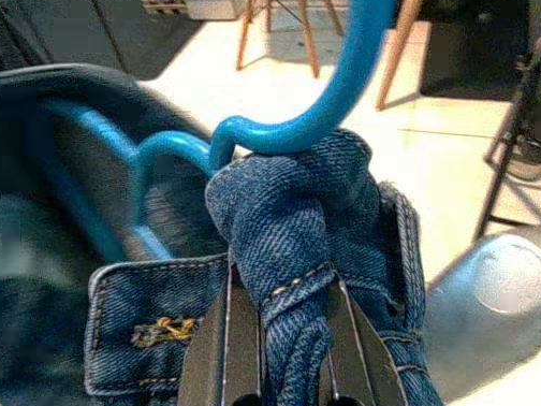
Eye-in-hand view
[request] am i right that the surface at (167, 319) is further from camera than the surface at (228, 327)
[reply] Yes.
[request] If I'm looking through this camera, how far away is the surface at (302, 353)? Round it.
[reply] 3in.
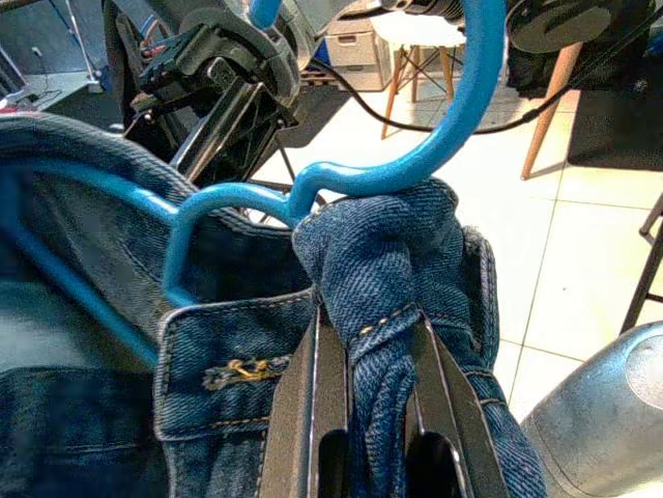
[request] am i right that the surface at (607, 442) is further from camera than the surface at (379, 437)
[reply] Yes.
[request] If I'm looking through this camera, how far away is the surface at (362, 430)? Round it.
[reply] 3in.
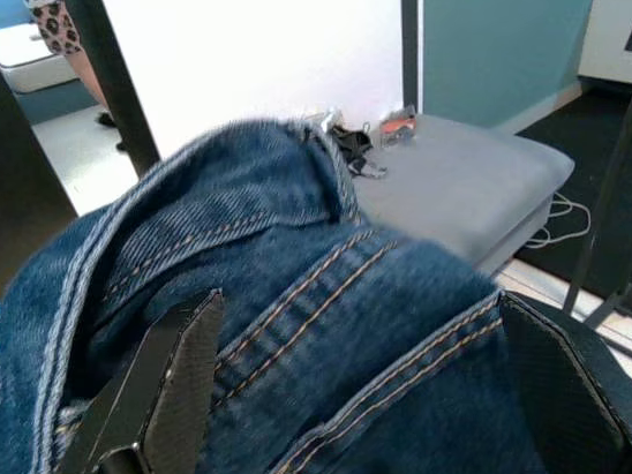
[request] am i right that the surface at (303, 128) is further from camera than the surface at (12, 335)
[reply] Yes.
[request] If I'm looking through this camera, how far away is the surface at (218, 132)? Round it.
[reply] 5in.
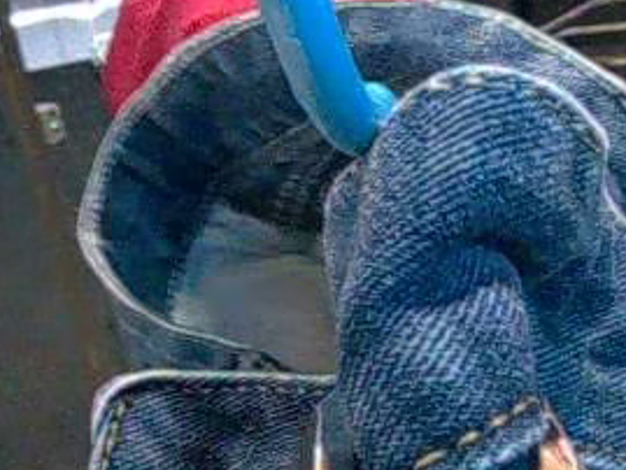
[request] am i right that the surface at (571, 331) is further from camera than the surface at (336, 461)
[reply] Yes.
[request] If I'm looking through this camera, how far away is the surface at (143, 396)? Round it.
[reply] 5in.
